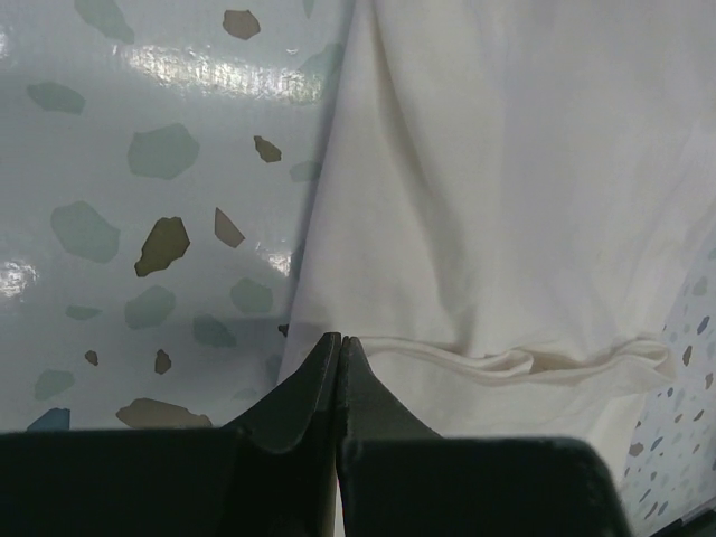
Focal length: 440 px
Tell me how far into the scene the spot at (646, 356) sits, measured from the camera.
25.7 cm

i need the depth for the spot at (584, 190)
20.8 cm

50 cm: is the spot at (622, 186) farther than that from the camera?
no

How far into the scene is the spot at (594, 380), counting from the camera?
22.0 cm

